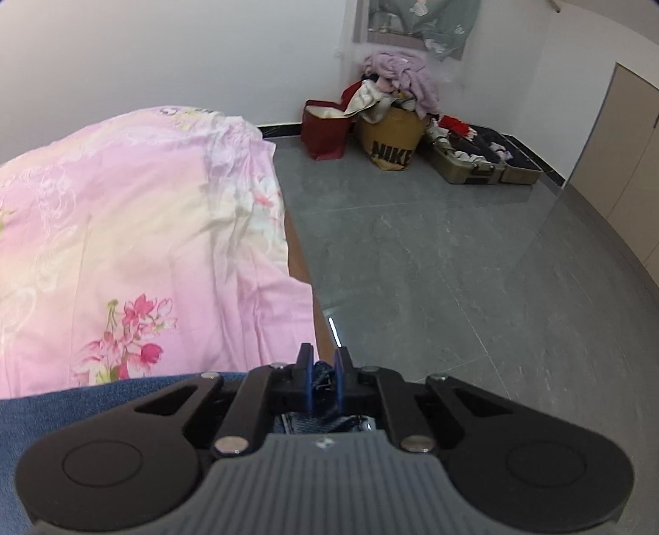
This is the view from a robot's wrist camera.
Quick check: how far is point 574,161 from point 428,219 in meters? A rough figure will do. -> 1.5
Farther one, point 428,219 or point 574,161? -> point 574,161
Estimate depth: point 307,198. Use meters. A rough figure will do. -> 1.4
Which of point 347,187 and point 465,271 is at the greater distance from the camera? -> point 347,187
